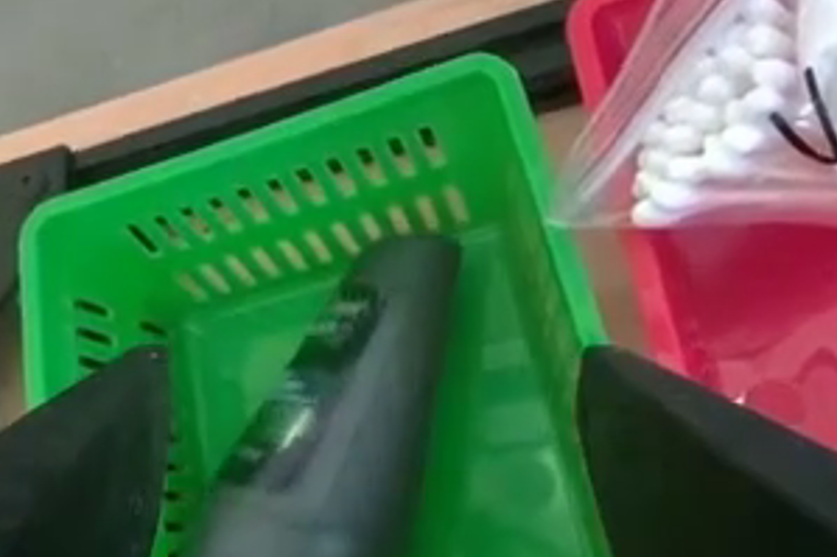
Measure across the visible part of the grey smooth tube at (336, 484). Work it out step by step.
Real size ≈ 3.8 cm
Endpoints: (234, 454), (411, 507)
Size in the image = √((411 - 234)² + (507 - 454)²) = 185 px
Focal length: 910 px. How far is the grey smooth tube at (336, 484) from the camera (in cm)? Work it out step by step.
Distance = focal length · real size / size in the image = 910 · 3.8 / 185 = 18.7 cm
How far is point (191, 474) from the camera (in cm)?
22.1
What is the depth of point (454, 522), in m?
0.202
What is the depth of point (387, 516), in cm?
17.7
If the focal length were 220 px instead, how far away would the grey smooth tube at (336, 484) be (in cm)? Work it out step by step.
Distance = focal length · real size / size in the image = 220 · 3.8 / 185 = 4.5 cm
